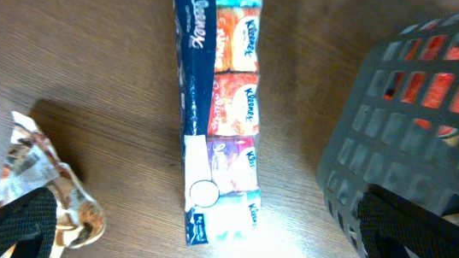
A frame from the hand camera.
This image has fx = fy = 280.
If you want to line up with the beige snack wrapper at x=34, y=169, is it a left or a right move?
Left
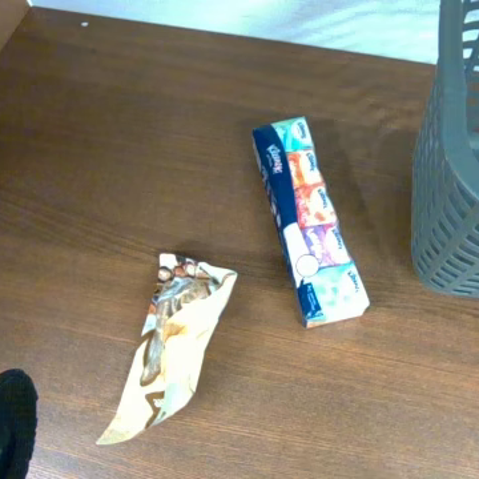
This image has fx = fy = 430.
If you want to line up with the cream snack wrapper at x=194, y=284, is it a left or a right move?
Left
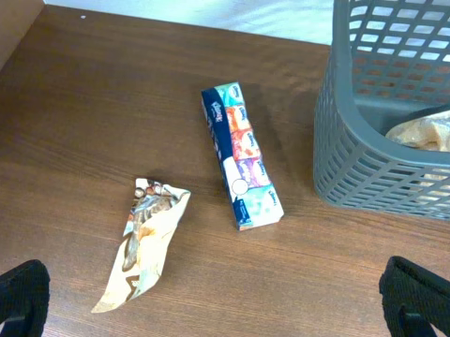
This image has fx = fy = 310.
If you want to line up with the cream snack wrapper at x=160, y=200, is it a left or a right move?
Left
